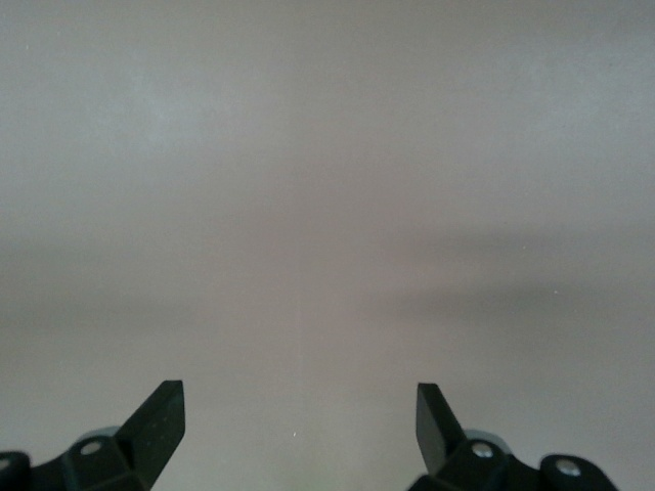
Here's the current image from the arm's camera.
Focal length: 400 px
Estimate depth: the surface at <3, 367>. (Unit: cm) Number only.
57.7
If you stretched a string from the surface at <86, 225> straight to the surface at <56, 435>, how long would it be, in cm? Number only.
33.9
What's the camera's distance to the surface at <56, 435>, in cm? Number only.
60.2
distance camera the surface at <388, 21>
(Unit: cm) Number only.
46.6
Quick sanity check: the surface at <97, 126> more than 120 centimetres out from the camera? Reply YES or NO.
NO
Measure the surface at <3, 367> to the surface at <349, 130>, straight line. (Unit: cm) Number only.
60.4
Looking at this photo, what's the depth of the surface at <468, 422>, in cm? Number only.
58.7
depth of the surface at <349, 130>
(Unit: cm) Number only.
49.5
